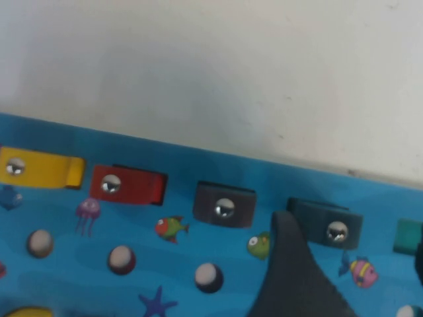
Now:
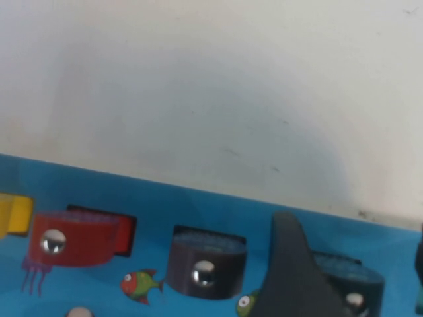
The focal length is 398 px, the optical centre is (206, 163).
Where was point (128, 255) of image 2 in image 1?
[160, 205]
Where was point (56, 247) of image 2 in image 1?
[113, 188]
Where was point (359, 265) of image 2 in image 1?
[347, 210]
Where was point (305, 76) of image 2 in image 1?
[305, 59]
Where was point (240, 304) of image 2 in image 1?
[250, 243]
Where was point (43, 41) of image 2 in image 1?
[88, 31]
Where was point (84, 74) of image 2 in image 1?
[123, 58]
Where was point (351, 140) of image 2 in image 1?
[343, 113]
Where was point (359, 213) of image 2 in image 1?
[349, 172]
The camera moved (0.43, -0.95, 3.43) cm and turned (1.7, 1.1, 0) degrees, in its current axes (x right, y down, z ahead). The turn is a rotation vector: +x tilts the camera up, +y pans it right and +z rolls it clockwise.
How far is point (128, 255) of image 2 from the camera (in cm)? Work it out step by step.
In image 1: (160, 205)
Lens distortion: small
Without the rotation = (160, 205) rotated by (-1.7, -1.1, 0) degrees = (152, 217)
Shift in y = 217 - 255 = -38 px
Pixels from centre = 217 - 163 = 54 px
Depth = (focal length * move down - pixels from centre * move ahead) / shift = (398 * (-0.95) - 54 * 3.43) / (-38) = (-378.1 - 185.22) / (-38) = -563.32 / (-38) = 14.8 cm
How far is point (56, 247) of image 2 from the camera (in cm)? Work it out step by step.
In image 1: (113, 188)
Lens distortion: small
Without the rotation = (113, 188) rotated by (-1.7, -1.1, 0) degrees = (105, 200)
Shift in x = 105 - 56 = 49 px
Pixels from centre = 105 - 206 = -101 px
Depth = (focal length * move right - pixels from centre * move ahead) / shift = (398 * 0.43 - (-101) * 3.43) / 49 = (171.14 - (-346.43)) / 49 = 517.57 / 49 = 10.6 cm
